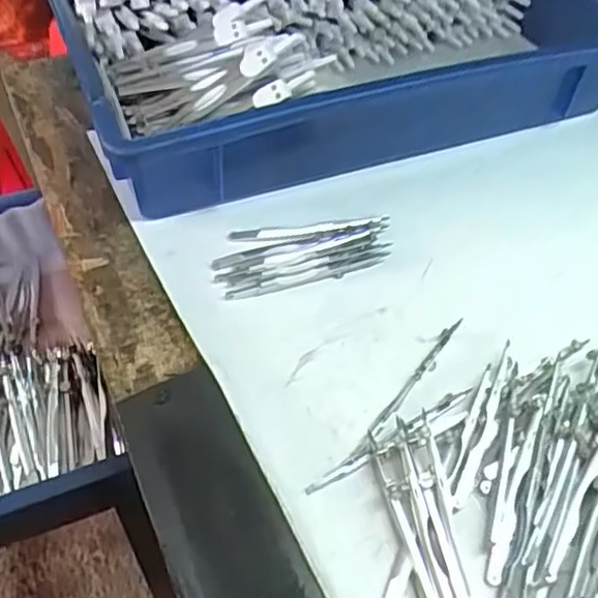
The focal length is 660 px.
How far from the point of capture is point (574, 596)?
1.001 feet

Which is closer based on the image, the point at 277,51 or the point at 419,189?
the point at 277,51

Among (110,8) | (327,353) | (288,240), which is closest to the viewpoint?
(327,353)

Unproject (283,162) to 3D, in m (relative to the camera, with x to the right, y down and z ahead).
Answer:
(-0.010, -0.092, 0.446)

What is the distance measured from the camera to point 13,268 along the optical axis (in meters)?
0.649

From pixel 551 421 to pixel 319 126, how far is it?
8.96 inches

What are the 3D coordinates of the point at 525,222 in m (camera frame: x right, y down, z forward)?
(0.166, -0.056, 0.482)

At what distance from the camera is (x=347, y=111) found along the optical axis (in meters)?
0.426

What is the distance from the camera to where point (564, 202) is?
1.667 ft

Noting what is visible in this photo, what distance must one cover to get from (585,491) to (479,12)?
443 mm

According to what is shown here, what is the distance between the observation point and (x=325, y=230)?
44.2 cm

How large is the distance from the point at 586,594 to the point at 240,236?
27.7 cm

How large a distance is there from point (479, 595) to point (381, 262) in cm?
20.7

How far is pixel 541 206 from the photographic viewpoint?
49.8 centimetres

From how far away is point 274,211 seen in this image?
450 mm

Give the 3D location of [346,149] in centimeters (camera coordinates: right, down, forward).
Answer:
(3.3, -10.5, 46.0)

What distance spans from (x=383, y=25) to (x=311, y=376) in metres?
0.333

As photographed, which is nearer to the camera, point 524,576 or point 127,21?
point 524,576

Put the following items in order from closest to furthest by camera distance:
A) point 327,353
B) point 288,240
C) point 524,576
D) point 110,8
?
point 524,576 → point 327,353 → point 288,240 → point 110,8

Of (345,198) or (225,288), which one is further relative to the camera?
(345,198)

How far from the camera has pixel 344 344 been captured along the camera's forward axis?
39.4 cm

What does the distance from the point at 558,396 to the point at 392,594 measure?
0.455ft

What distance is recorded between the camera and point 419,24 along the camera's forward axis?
571 millimetres
